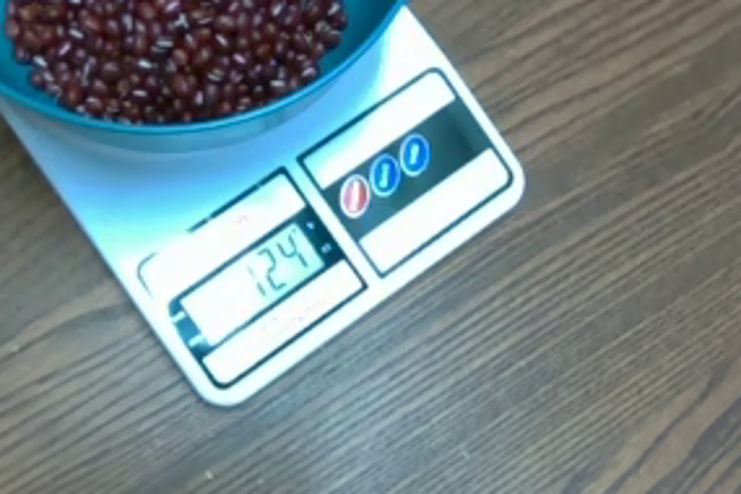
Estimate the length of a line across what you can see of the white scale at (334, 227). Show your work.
Actual size ≈ 15.1 cm
Edge pixels: (104, 257), (427, 34)
Apparent size = sqrt((427 - 104)^2 + (257 - 34)^2) = 393 px
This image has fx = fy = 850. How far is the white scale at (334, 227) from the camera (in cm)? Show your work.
Depth = focal length * actual size / apparent size = 850 * 15.1 / 393 = 32.7 cm
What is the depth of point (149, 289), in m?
0.31
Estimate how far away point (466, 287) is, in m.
0.34
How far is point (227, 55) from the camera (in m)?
0.28
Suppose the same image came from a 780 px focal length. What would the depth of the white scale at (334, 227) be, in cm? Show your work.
Depth = focal length * actual size / apparent size = 780 * 15.1 / 393 = 30.0 cm
